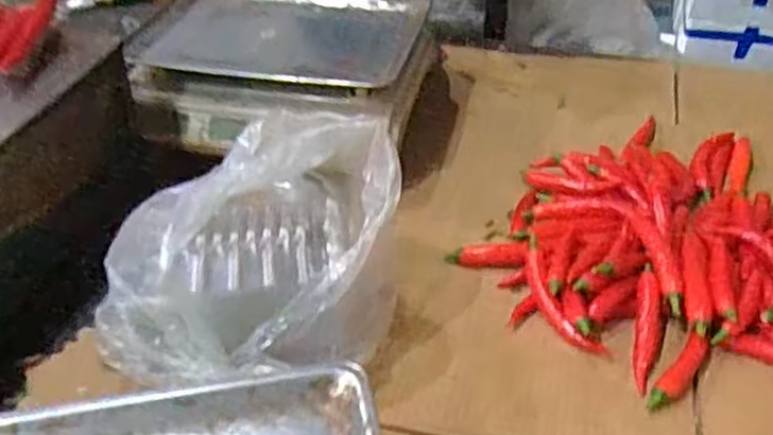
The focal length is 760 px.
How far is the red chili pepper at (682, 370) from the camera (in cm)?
61.4
